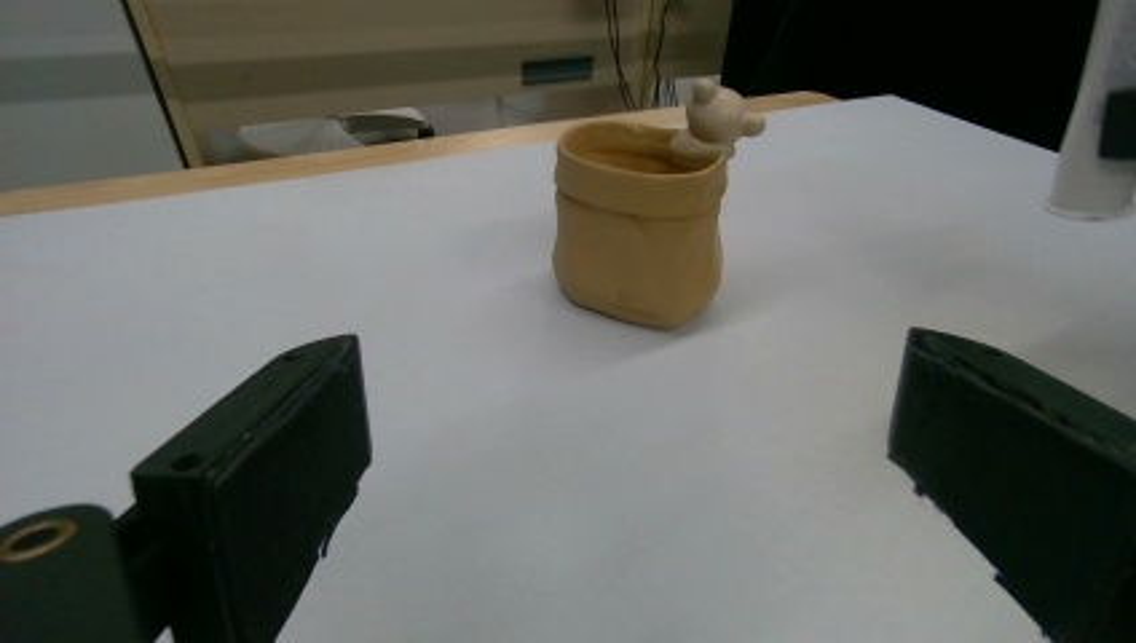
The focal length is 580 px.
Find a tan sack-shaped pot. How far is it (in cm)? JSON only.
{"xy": [636, 253], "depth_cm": 25.5}
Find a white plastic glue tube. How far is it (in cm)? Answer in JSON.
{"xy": [1094, 180], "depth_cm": 20.8}
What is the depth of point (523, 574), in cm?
17.8
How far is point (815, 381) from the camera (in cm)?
25.4
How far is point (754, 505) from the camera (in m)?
0.202
